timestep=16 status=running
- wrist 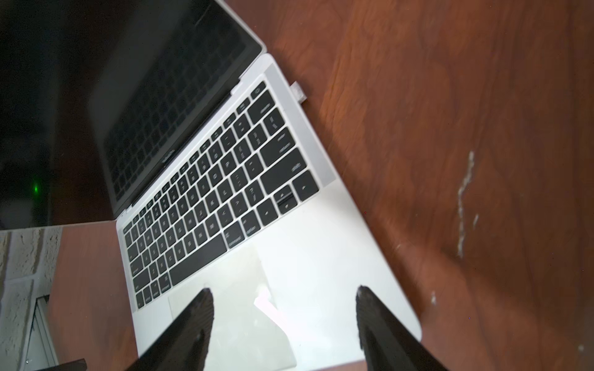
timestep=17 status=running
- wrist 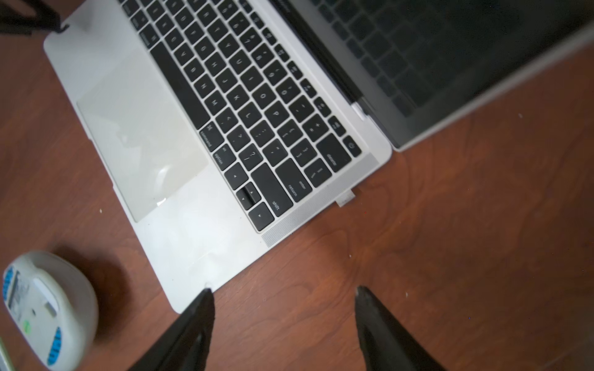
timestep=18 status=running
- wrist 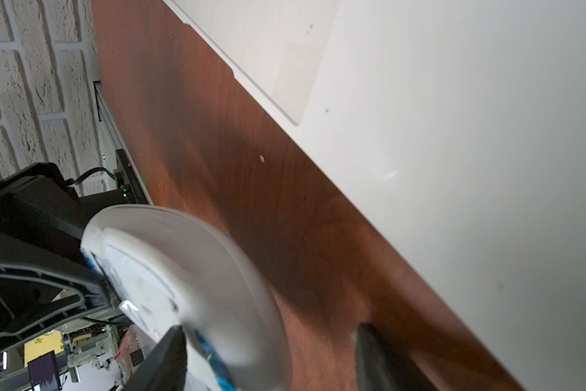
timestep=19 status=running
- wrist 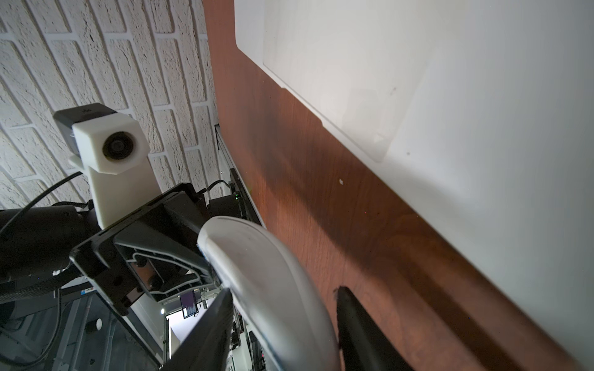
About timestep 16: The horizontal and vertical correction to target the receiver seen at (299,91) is 0.3 inches right and 2.9 inches up.
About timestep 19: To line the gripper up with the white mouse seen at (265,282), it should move 0.4 inches left and 0.5 inches up.
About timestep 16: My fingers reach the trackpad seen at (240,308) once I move 1.6 inches left, 3.2 inches down and 2.0 inches forward.
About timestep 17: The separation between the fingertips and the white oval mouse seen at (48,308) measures 8.2 inches.
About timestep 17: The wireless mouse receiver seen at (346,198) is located 3.6 inches from the end effector's fingertips.
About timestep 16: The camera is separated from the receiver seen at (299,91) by 6.4 inches.
